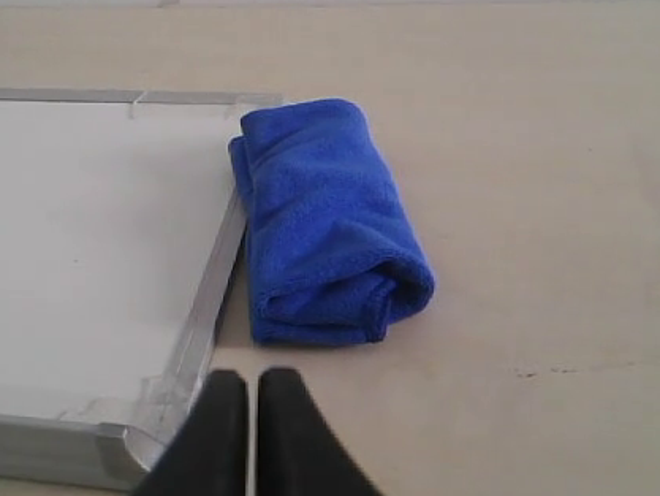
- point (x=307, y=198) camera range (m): 0.381
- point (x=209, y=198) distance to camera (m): 0.442
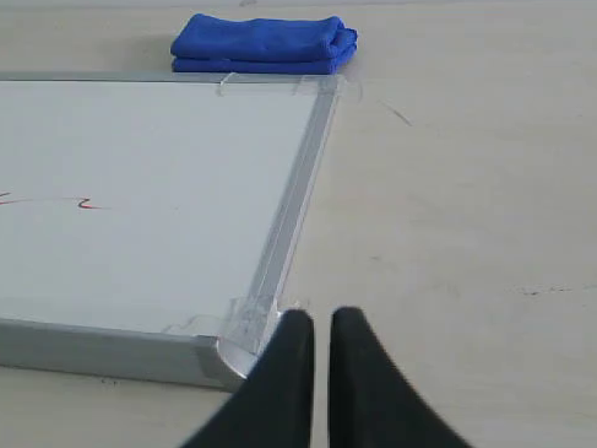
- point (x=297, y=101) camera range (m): 0.497
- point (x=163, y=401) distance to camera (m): 0.304
